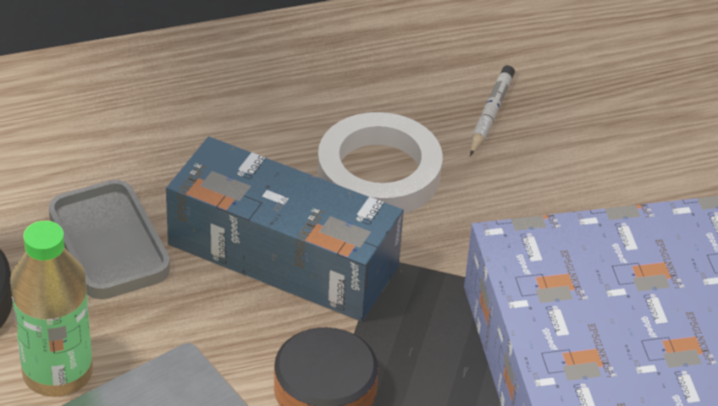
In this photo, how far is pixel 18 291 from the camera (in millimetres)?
1507

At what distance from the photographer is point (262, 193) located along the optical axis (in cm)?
165.5

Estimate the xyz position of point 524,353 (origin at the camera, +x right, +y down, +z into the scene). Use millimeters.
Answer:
(131, 119, 1529)

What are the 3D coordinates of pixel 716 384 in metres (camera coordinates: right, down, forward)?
(0.281, 0.143, 1.514)

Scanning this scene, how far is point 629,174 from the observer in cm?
179.8

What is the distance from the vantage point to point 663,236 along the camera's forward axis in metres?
1.63

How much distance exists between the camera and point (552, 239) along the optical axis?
1.62 m

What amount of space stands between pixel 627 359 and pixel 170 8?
68.32 inches

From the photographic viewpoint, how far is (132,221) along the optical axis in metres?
1.72

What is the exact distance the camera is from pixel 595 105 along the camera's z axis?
6.119ft

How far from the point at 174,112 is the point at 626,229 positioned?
0.46 m

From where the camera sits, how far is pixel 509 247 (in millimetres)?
1611

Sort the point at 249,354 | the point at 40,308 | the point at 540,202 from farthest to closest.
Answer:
the point at 540,202
the point at 249,354
the point at 40,308

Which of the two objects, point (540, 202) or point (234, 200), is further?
point (540, 202)

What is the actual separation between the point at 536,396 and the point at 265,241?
286 mm

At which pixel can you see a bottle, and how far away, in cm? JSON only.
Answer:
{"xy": [51, 314], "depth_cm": 151.0}

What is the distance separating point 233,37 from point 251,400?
1.518ft

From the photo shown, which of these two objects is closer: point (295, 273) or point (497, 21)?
point (295, 273)
